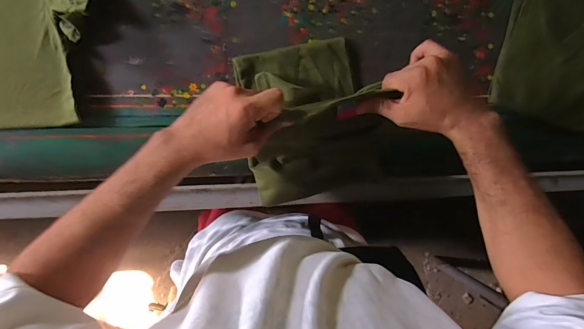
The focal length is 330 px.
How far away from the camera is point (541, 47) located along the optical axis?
0.617 metres

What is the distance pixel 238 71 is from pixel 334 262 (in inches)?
13.11

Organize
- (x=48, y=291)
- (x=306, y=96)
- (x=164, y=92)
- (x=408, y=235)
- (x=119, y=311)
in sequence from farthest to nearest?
1. (x=408, y=235)
2. (x=119, y=311)
3. (x=164, y=92)
4. (x=306, y=96)
5. (x=48, y=291)

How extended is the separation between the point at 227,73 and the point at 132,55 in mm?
151

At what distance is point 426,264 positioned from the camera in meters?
1.583

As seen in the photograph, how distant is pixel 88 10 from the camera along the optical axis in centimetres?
48.1

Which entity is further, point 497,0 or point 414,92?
point 497,0

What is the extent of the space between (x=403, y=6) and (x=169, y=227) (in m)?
1.227

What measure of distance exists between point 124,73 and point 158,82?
52mm

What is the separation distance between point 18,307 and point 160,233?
3.885 ft

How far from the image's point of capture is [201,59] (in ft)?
1.785

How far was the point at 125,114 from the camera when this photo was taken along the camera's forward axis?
20.82 inches

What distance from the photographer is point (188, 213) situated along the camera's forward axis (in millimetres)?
1452

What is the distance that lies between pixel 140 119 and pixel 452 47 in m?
0.567

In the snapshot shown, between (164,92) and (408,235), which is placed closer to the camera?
(164,92)

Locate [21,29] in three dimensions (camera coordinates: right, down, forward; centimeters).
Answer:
(-40.7, -20.3, 49.9)

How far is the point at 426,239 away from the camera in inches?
62.19

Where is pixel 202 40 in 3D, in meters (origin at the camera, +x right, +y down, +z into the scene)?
(-0.146, -0.203, 0.543)

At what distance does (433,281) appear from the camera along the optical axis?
1611mm

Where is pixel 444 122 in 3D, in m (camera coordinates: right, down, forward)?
(0.185, -0.050, 0.401)

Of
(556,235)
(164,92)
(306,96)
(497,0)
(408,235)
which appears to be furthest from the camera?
(408,235)

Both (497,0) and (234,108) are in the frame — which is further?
(497,0)

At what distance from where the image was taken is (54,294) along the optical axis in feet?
1.030
